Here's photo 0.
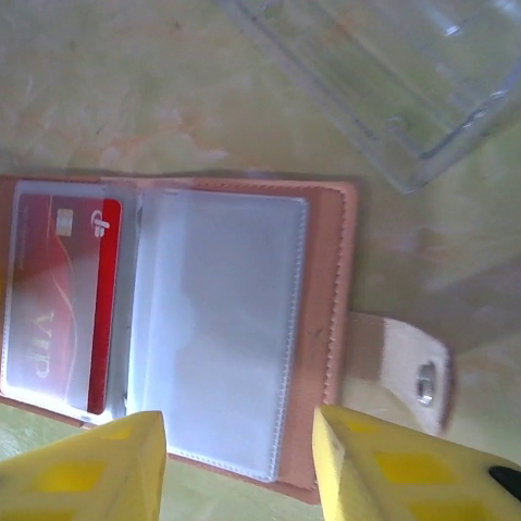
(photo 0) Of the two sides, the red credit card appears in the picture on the left.
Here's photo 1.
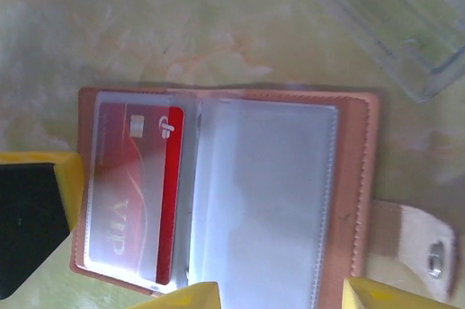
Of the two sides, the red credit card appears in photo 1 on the left.
